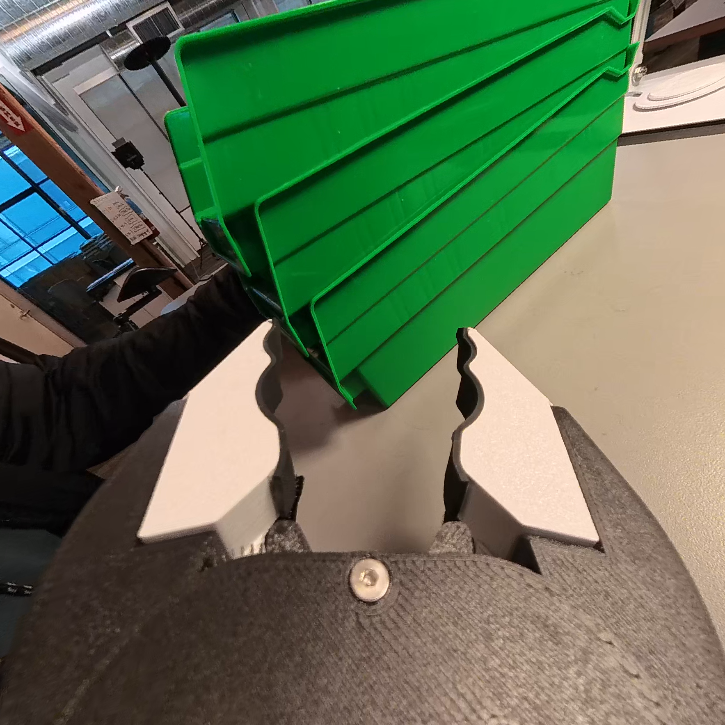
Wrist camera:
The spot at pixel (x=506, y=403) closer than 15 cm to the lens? Yes.
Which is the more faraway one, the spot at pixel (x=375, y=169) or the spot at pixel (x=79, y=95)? The spot at pixel (x=79, y=95).
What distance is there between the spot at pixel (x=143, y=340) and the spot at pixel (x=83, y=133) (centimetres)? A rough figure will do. 580 cm.
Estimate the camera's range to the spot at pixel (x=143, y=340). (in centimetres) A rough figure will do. 38 cm.
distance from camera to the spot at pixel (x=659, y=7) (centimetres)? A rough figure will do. 324 cm.
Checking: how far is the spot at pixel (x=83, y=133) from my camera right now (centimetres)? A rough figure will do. 421 cm.
